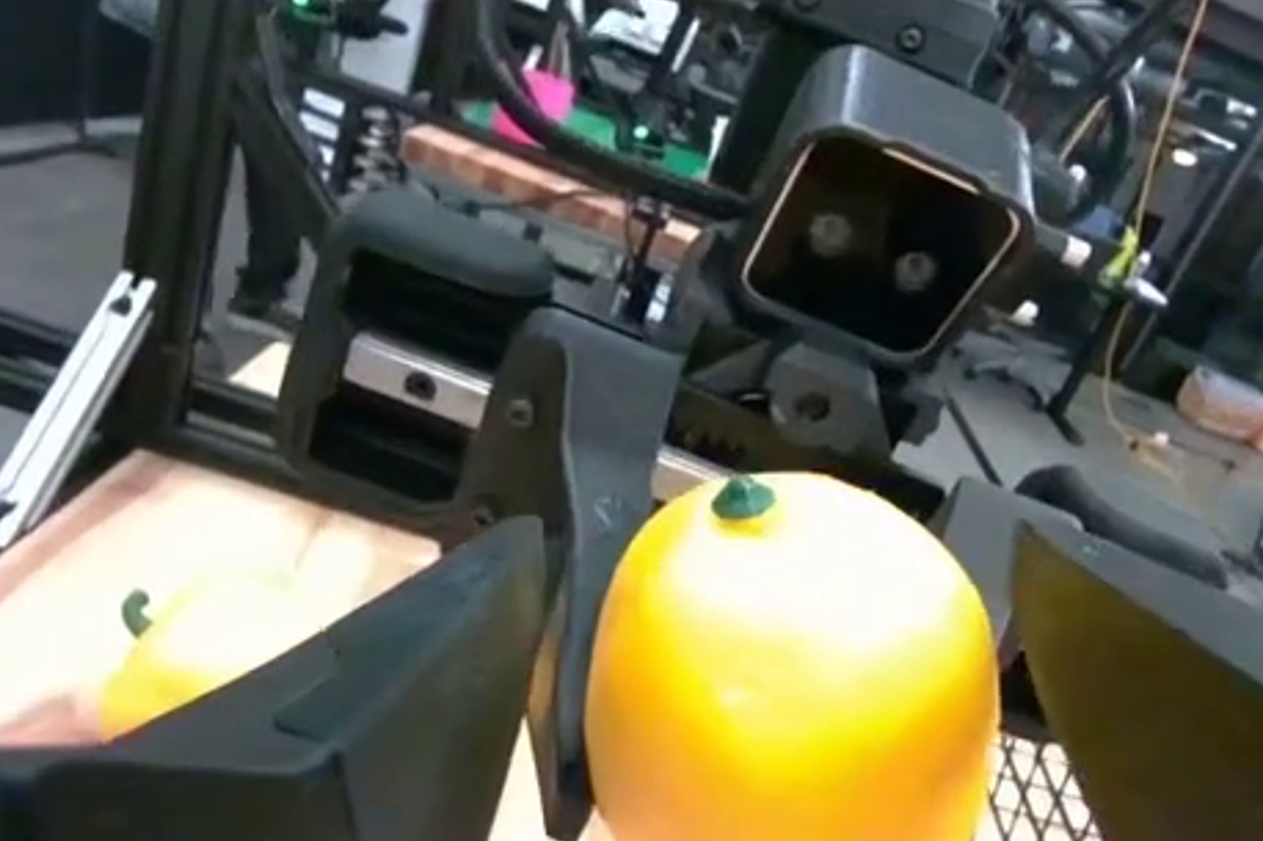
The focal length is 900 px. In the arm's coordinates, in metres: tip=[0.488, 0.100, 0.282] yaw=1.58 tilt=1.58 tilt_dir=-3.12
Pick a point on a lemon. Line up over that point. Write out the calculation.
Lemon: pixel (792, 654)
Spot straight below the gripper: (800, 567)
Error right in the picture ≈ -0.002 m
Error up in the picture ≈ -0.017 m
Picture right, in the arm's axes = (cos(yaw), sin(yaw)) = (cos(1.58), sin(1.58)) = (-0.009, 1.000)
Picture up, in the arm's axes = (-sin(yaw), cos(yaw)) = (-1.000, -0.009)
Move = error right * picture right + error up * picture up = -0.002 * (-0.009, 1.000) + (-0.017) * (-1.000, -0.009) = (0.017, -0.002) m
Target = tip + move = (0.488, 0.100) + (0.017, -0.002) = (0.505, 0.098) m
Distance to move = sqrt(0.017^2 + (-0.002)^2) = 0.017 m
Lined up to begin with (within 0.02 m)? 0.017 < 0.02, so yes
